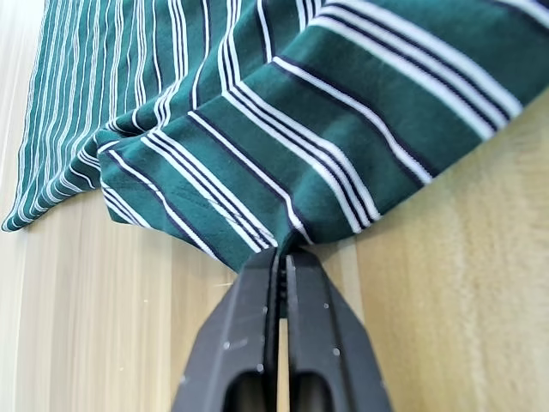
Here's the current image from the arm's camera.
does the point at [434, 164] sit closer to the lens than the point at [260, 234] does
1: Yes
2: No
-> 1
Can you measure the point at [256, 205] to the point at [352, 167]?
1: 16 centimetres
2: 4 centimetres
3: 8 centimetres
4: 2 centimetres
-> 2
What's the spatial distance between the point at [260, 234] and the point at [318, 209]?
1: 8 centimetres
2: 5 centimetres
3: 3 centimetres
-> 3
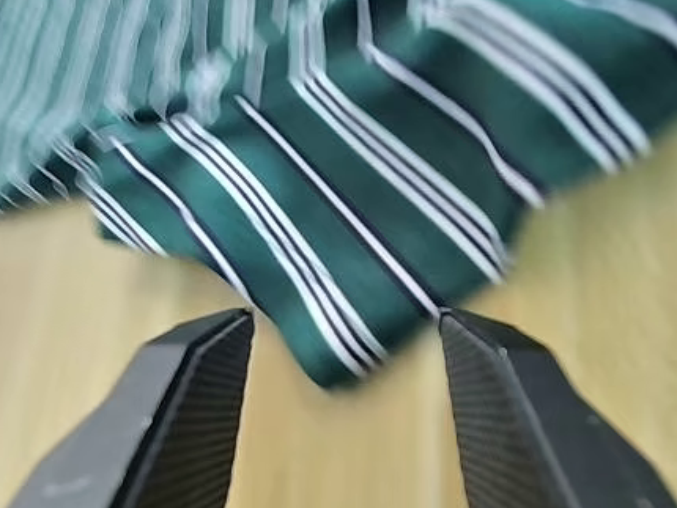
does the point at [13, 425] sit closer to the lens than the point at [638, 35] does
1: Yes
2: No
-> 2
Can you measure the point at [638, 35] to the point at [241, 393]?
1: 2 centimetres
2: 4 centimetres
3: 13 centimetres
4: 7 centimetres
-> 3
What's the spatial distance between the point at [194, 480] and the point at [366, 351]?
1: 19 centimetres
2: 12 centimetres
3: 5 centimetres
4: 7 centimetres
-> 4
